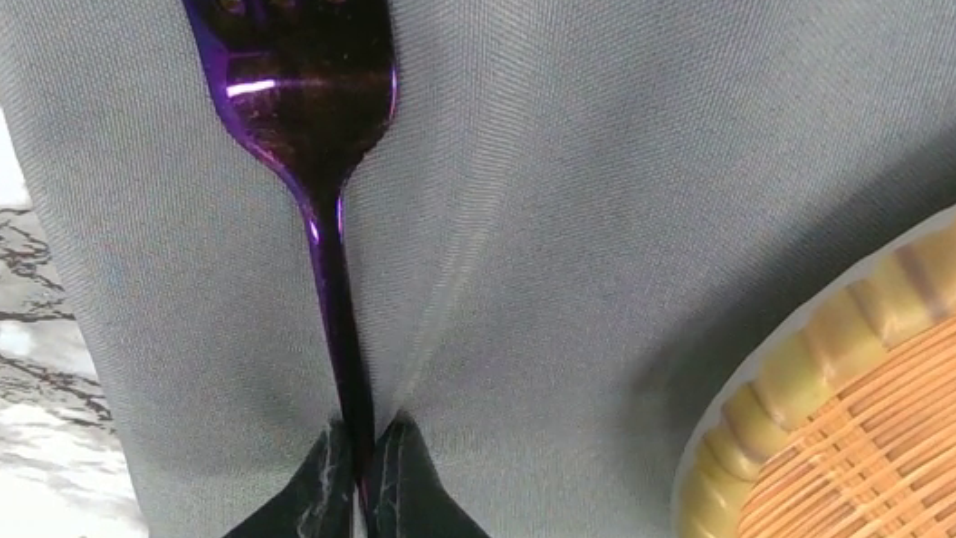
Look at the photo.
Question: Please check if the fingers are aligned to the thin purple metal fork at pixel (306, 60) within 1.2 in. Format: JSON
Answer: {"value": false}

